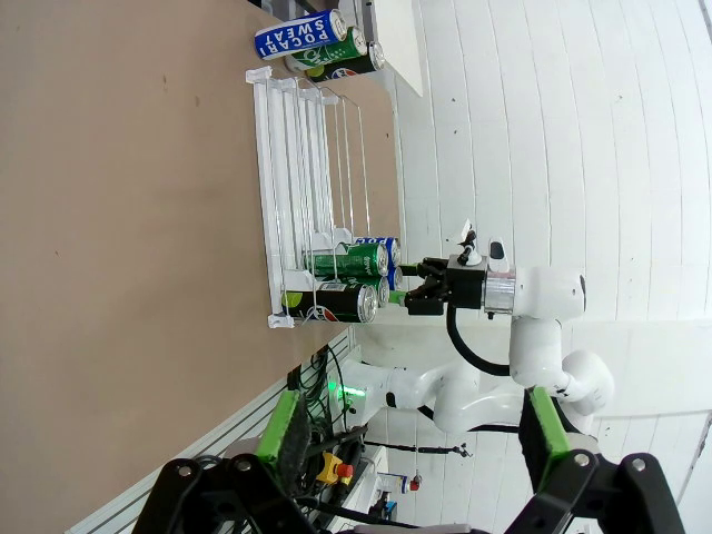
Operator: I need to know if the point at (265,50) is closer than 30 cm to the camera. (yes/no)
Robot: no
